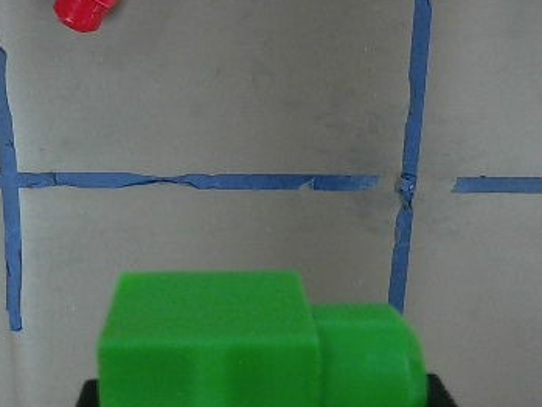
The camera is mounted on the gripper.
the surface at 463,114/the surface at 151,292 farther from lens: surface at 463,114
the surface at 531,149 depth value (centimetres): 43.9
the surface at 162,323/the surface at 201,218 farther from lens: surface at 201,218
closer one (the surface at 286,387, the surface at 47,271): surface at 286,387
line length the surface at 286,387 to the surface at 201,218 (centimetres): 31.3
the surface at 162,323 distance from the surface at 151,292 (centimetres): 1.4
